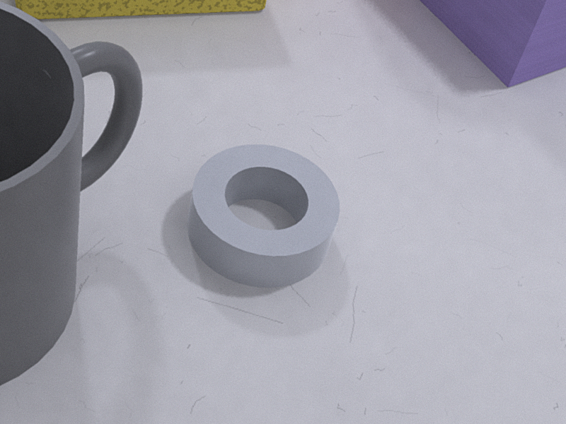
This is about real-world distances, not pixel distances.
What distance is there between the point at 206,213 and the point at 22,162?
0.222 ft

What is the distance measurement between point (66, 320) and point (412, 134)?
0.179 metres

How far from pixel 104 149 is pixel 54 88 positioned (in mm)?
51

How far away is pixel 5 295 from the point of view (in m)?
0.319

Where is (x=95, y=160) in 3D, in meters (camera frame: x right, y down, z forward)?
(-0.068, -0.019, 0.386)

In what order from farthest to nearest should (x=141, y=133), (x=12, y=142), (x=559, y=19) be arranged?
(x=559, y=19) → (x=141, y=133) → (x=12, y=142)

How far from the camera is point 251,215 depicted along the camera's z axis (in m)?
0.421

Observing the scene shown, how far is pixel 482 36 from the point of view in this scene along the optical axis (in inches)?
19.81

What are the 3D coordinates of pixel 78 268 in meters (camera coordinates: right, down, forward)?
(-0.074, 0.020, 0.390)

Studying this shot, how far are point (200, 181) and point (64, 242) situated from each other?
82mm

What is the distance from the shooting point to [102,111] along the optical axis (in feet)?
1.459

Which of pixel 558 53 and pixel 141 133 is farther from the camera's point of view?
pixel 558 53

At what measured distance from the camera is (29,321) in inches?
13.33

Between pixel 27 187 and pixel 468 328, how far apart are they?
0.185 m

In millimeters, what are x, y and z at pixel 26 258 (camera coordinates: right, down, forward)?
(-75, 14, 314)

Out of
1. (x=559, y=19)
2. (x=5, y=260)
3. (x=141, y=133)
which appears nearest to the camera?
(x=5, y=260)

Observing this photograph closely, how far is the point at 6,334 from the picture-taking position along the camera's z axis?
33.4 centimetres

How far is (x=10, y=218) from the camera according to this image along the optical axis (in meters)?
0.294

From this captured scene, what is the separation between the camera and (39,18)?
1.553 ft

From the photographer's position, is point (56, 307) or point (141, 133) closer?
point (56, 307)

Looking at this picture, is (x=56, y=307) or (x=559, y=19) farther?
(x=559, y=19)

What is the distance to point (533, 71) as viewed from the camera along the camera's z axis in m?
0.503

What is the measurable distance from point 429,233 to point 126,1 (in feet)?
0.563
